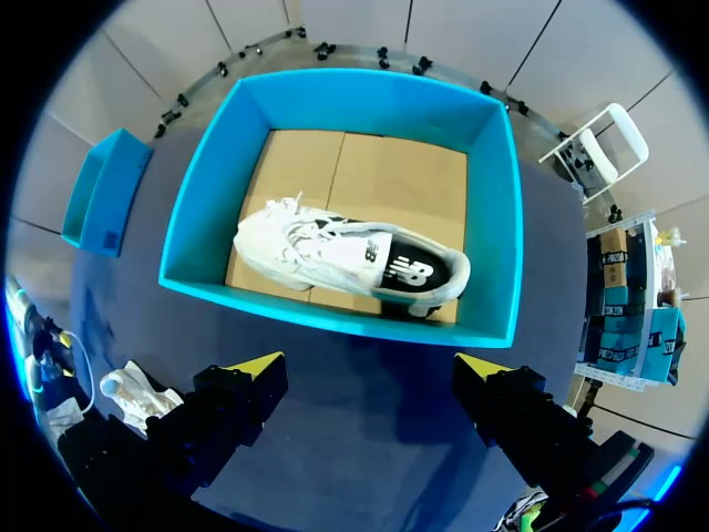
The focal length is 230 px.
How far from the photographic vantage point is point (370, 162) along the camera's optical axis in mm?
339

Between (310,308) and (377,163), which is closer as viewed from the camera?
(310,308)

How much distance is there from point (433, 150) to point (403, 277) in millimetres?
229

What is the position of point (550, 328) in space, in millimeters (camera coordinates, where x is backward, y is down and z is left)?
(-320, 101, -323)

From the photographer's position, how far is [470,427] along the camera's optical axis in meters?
0.302

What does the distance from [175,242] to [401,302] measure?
0.266 m

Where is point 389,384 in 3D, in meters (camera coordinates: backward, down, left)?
(-0.309, 0.161, -0.027)

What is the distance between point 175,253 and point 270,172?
8.07 inches

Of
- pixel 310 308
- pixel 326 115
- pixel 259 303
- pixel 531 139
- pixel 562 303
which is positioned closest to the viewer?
pixel 259 303

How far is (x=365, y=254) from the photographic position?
0.224 meters

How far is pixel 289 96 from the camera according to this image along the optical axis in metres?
0.257

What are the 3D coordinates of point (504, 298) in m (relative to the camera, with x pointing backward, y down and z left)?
(-0.202, 0.026, -0.132)

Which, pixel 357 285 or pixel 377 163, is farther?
pixel 377 163

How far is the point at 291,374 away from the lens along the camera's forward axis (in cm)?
30.9

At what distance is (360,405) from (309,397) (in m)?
0.077

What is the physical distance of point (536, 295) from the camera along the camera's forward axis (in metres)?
0.326

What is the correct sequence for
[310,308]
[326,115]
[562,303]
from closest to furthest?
1. [310,308]
2. [326,115]
3. [562,303]

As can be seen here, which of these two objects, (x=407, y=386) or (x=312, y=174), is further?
(x=312, y=174)

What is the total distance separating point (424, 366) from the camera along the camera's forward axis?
1.026 feet

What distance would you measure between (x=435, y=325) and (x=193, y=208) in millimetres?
331

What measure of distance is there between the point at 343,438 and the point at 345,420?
0.036m

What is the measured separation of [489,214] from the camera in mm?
257

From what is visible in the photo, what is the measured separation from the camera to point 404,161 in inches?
13.37
